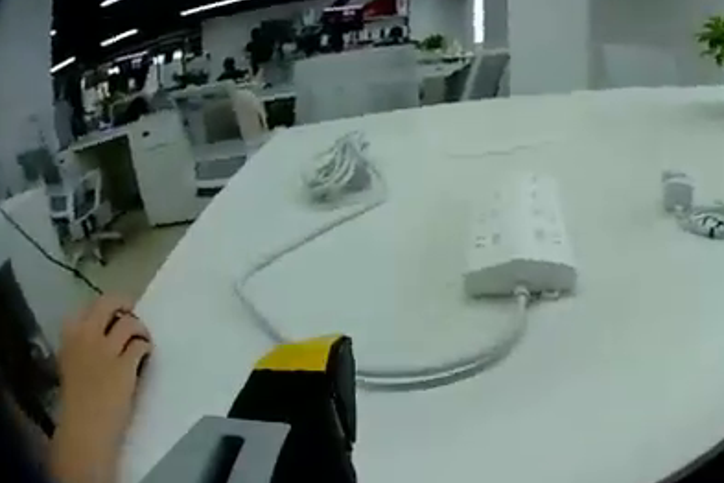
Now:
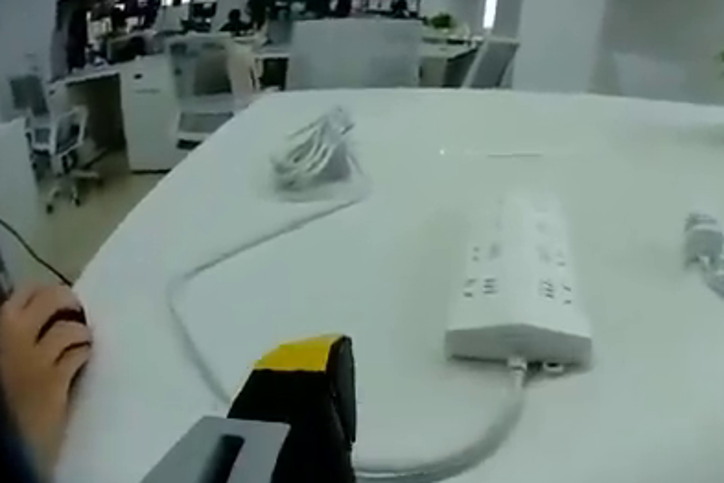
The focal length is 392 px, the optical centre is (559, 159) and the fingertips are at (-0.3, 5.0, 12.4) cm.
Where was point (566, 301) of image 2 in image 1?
[556, 241]
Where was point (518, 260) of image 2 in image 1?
[515, 218]
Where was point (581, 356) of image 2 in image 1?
[571, 283]
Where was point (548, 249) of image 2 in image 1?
[539, 208]
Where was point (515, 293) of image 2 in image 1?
[514, 240]
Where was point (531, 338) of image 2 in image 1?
[530, 271]
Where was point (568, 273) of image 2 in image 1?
[557, 223]
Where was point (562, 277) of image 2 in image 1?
[552, 226]
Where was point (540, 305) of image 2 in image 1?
[535, 245]
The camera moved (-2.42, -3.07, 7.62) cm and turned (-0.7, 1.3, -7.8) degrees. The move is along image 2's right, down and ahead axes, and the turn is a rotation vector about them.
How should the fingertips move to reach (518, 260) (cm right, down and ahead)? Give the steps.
Match in image 1: (515, 218)
Lens distortion: small
Corrected for the turn = (515, 218) rotated by (0.7, -1.3, 7.8) degrees = (499, 206)
Disparity in y = 206 - 260 = -54 px
Pixels from centre = 206 - 159 = 47 px
Depth = (focal length · move down - pixels from centre · move ahead) / disparity = (392 · (-3.07) - 47 · 7.62) / (-54) = (-1203.44 - 358.14) / (-54) = -1561.58 / (-54) = 28.9 cm
Right of the camera ≈ -3.1 cm
Down from the camera ≈ 7.7 cm
From the fingertips = (right, down, depth) - fingertips = (-3.1, 7.7, 28.9) - (-0.3, 5.0, 12.4) = (-2.8, 2.7, 16.5) cm
If I closed now, would that point be between the fingertips? no
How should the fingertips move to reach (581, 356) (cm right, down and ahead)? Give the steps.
Match in image 1: (571, 283)
Lens distortion: too large to triangulate
Depth ≈ 22.5 cm
Right of the camera ≈ 1.4 cm
Down from the camera ≈ 12.5 cm
From the fingertips = (right, down, depth) - fingertips = (1.4, 12.5, 22.5) - (-0.3, 5.0, 12.4) = (1.7, 7.5, 10.1) cm
If I closed now, would that point be between the fingertips? no
